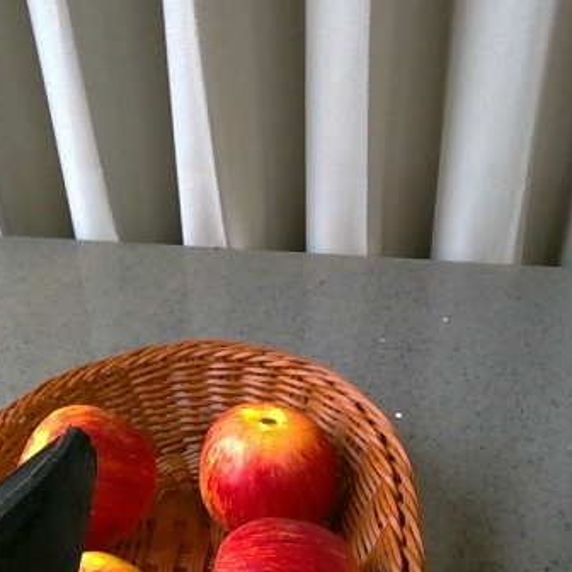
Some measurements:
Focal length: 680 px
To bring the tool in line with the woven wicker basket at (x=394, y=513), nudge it right.
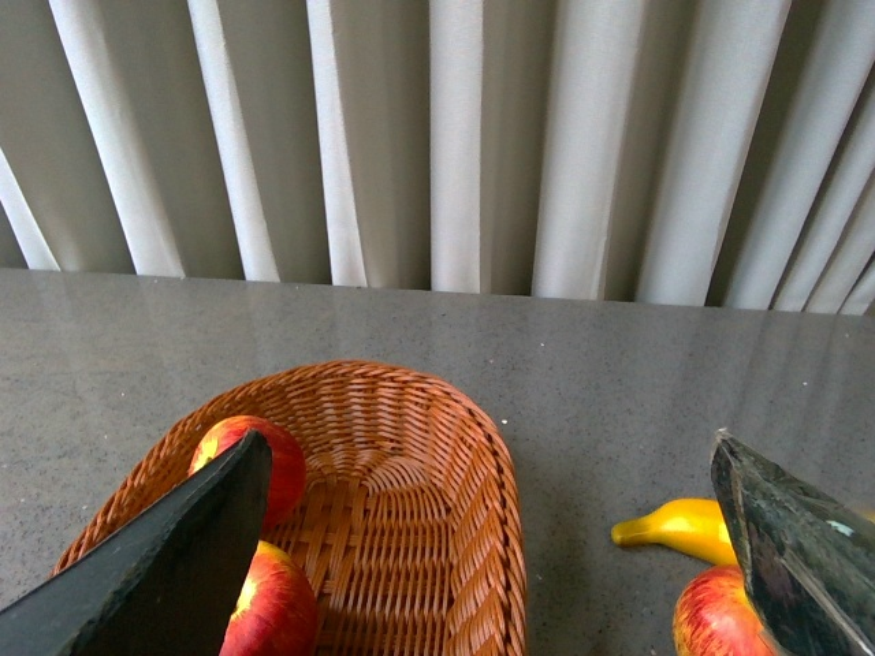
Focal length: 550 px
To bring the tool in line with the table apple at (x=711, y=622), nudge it right.
